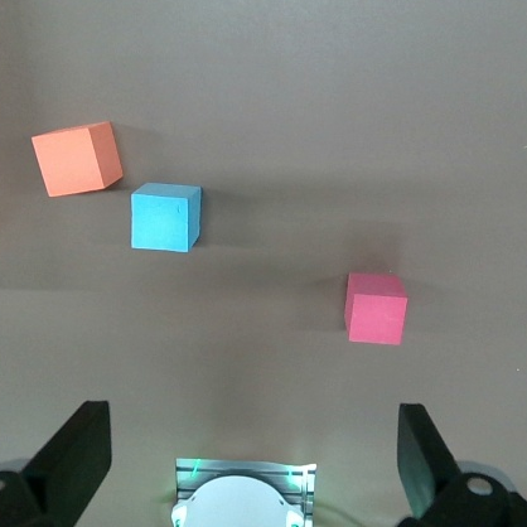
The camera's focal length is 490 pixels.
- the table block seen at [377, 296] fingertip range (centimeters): 38.2
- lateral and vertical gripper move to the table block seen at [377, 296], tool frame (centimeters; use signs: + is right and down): [10.7, 4.2]
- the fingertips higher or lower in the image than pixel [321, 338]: lower
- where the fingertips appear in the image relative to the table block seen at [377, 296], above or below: below
